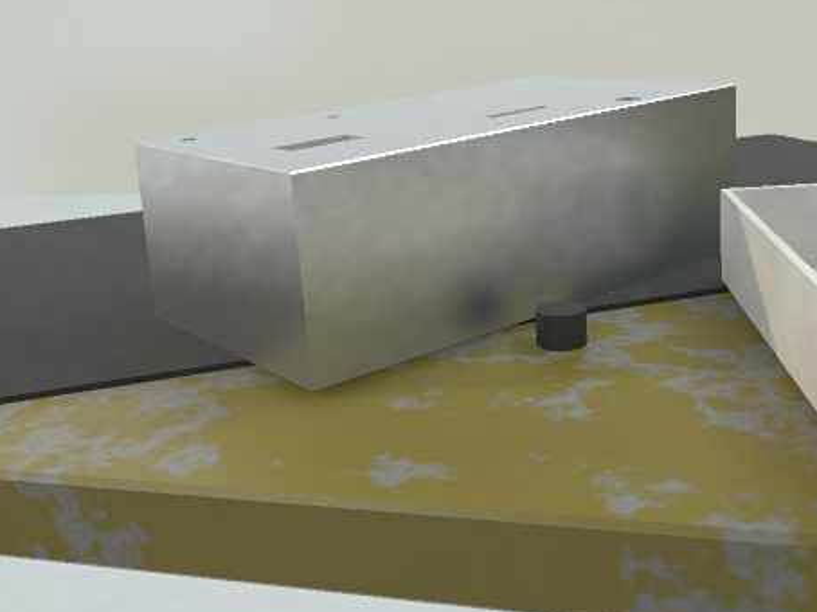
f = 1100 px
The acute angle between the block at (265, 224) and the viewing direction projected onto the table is 54°.
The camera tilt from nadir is 73°.
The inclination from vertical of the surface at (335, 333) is 0°.
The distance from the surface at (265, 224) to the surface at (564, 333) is 4.1 in.
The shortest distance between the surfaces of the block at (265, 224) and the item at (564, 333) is 0.5 in.
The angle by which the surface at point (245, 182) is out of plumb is 0°.
